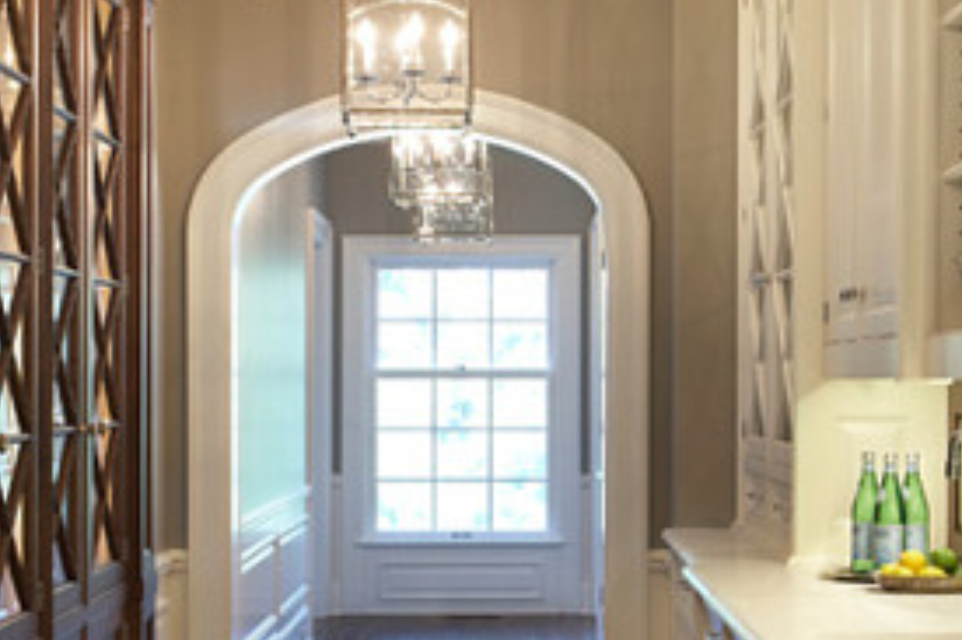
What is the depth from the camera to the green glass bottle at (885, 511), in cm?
419.3
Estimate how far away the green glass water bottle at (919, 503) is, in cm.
425.8
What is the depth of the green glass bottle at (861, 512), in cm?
421.9
